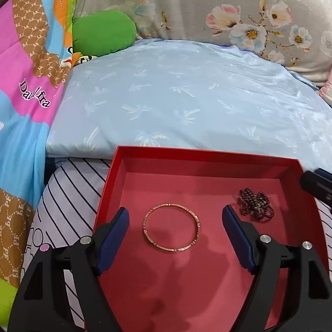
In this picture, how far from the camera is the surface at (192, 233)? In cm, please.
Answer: 16 cm.
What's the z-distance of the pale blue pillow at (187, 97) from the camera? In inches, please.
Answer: 10 in.
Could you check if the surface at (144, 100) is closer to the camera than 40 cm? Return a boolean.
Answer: True
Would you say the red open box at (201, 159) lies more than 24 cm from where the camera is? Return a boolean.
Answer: False
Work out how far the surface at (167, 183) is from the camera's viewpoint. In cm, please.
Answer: 19 cm.
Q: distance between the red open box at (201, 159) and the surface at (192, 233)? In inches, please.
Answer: 3 in.
